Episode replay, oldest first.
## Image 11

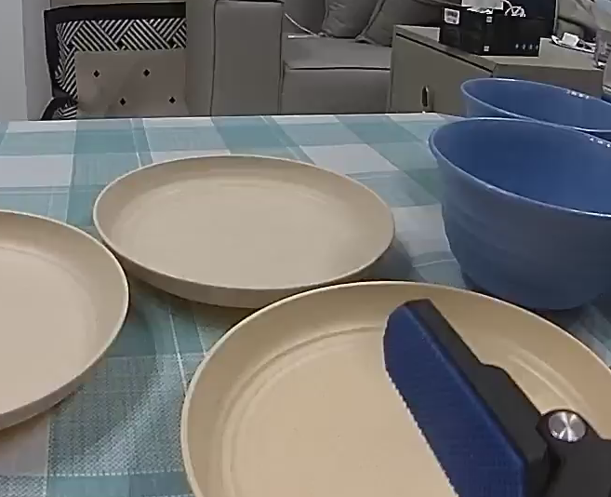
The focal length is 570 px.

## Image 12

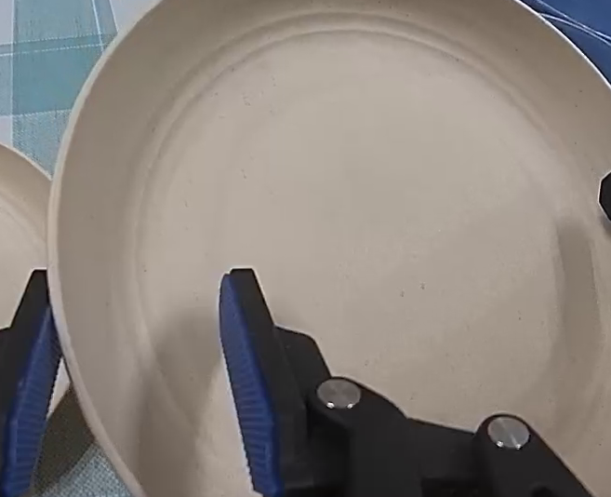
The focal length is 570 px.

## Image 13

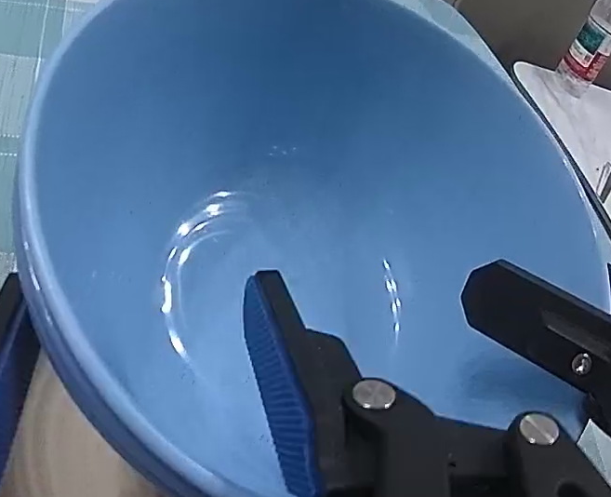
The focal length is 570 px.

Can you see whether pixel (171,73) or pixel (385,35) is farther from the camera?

pixel (385,35)

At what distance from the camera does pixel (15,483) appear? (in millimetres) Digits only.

156

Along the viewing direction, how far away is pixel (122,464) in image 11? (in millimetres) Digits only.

212

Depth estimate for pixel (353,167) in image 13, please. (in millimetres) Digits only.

213

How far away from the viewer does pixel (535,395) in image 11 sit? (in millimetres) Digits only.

262

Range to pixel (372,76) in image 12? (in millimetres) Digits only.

180

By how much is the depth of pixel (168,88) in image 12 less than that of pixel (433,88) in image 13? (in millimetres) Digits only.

53

